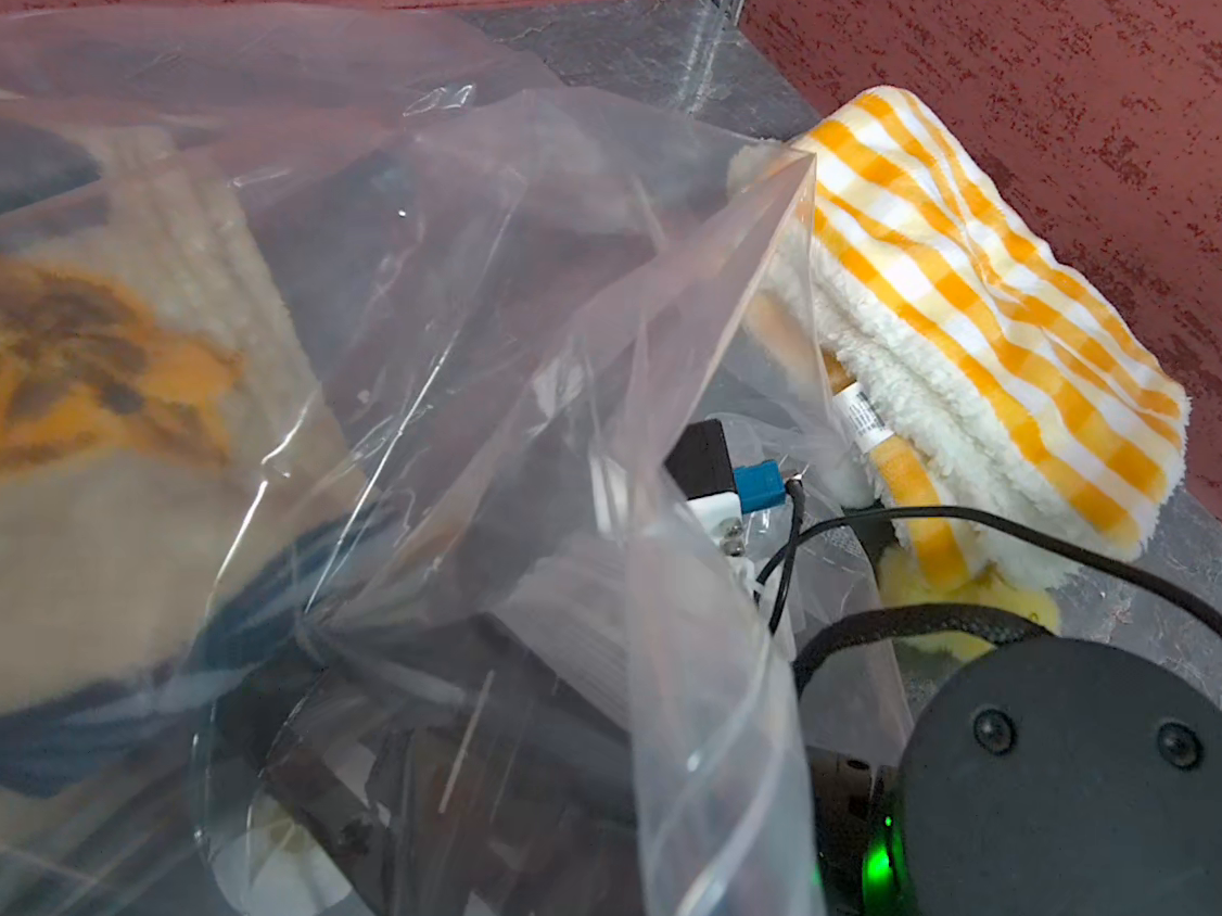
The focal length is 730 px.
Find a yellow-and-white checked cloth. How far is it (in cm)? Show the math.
Location: (992, 357)
Edges: (815, 201), (1139, 552)
Apparent size = sqrt((1139 - 815)^2 + (552 - 201)^2) = 478 px
Actual size: about 21.6 cm
Depth = focal length * actual size / apparent size = 730 * 21.6 / 478 = 33.0 cm
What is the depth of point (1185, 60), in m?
0.503
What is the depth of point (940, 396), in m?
0.345
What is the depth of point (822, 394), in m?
0.372
